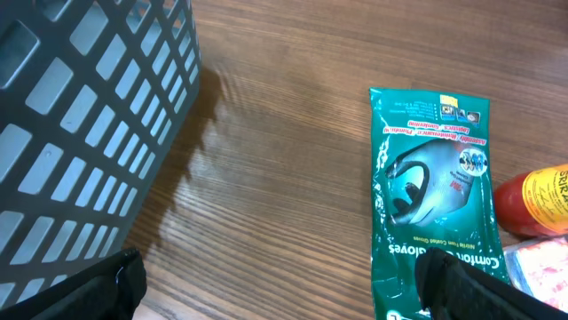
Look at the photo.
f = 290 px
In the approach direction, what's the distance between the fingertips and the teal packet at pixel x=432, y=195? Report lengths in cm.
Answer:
Roughly 18.1cm ahead of the tips.
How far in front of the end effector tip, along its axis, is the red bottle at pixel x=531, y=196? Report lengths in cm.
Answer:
15.1cm or so.
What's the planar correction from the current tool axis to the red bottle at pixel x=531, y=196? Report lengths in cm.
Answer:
The gripper should go 22.7cm to the right and 7.2cm down.
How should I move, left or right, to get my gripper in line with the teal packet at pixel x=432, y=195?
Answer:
Right, no doubt.
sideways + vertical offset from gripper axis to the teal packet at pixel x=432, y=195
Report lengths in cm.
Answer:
Move 15.3cm to the right and 9.0cm down.
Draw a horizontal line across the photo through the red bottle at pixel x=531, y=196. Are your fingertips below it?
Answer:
Yes.
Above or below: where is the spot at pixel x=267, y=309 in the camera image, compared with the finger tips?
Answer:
The spot at pixel x=267, y=309 appears below the finger tips in the camera image.
